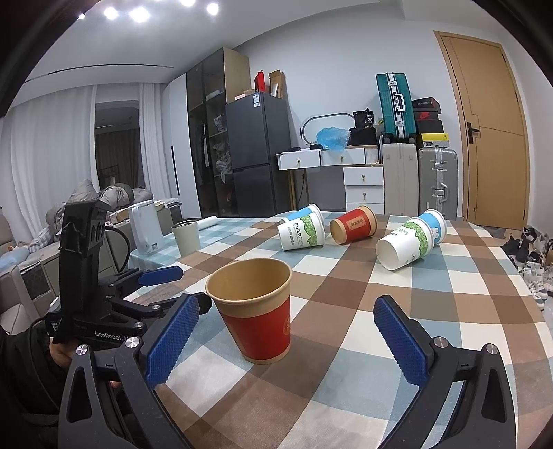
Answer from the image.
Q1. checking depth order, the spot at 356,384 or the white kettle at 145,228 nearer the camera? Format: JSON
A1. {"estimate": "spot at 356,384"}

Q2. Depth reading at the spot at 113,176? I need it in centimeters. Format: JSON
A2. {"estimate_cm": 304.3}

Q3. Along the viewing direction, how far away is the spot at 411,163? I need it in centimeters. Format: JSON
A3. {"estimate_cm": 141.9}

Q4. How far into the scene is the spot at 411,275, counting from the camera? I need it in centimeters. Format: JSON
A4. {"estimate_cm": 28.4}

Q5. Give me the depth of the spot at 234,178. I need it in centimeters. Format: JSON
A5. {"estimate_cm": 226.6}

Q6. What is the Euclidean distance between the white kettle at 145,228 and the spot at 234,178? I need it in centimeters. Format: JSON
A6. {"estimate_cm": 162.8}

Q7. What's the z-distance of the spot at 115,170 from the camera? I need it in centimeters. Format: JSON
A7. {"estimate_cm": 307.4}

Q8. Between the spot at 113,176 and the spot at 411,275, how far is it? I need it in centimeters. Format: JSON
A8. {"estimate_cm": 476.2}

